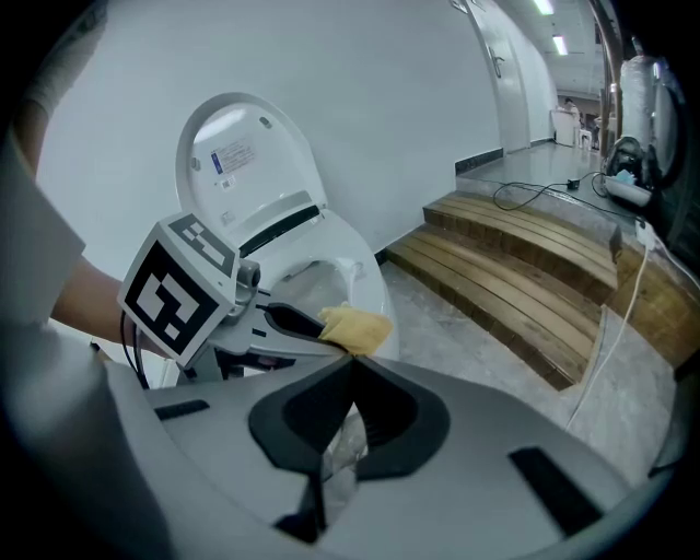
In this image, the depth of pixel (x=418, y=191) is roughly 0.85 m.
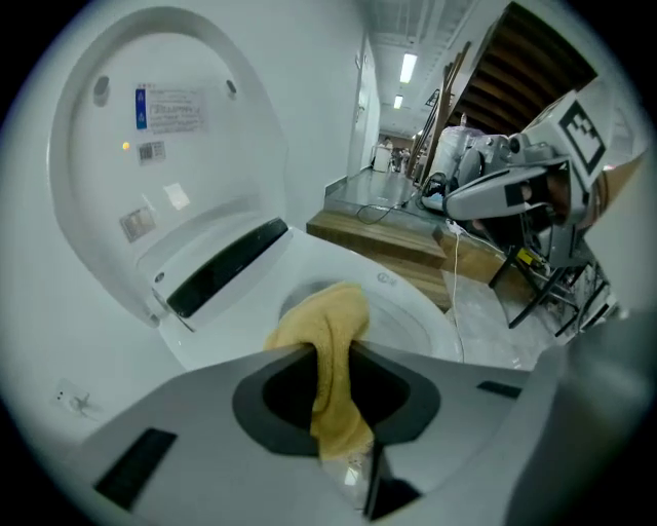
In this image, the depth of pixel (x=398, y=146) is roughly 3.70 m.
